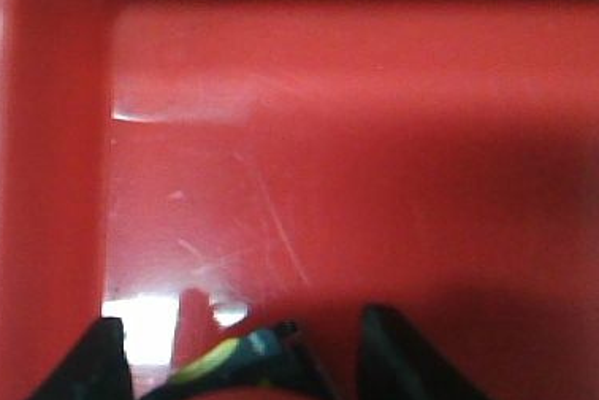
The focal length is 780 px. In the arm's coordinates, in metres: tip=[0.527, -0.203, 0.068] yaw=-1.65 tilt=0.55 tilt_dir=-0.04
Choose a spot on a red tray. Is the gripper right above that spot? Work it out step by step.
Red tray: pixel (485, 130)
Where the gripper would land: (259, 373)
Error right in the image ≈ 0.047 m
Error up in the image ≈ 0.045 m
Image right, in the arm's axes = (cos(yaw), sin(yaw)) = (cos(-1.65), sin(-1.65)) = (-0.079, -0.997)
Image up, in the arm's axes = (-sin(yaw), cos(yaw)) = (0.997, -0.079)
Move = error right * image right + error up * image up = 0.047 * (-0.079, -0.997) + 0.045 * (0.997, -0.079) = (0.041, -0.050) m
Target = tip + move = (0.527, -0.203) + (0.041, -0.050) = (0.568, -0.253) m
Length of the move = sqrt(0.041^2 + (-0.050)^2) = 0.065 m
Lined up (within 0.02 m)? 0.065 >= 0.02, so no
